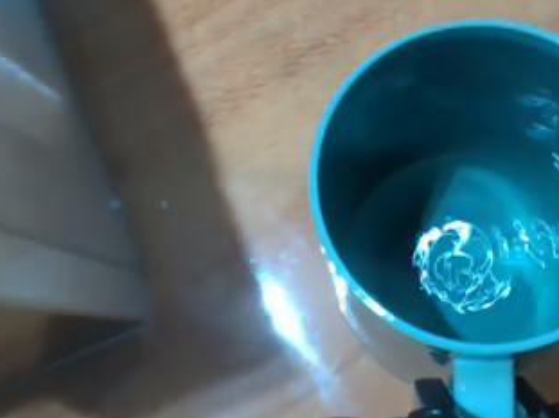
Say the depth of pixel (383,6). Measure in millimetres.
That's 410mm.

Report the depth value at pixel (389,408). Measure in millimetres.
Looks like 376mm.

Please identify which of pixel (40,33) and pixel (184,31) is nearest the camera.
It looks like pixel (40,33) is nearer.

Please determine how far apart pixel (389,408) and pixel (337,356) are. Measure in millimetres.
I get 34mm.

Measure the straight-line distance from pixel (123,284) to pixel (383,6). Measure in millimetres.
That's roughly 189mm.

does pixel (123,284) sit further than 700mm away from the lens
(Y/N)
N

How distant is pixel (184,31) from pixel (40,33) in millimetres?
Estimated: 81mm.

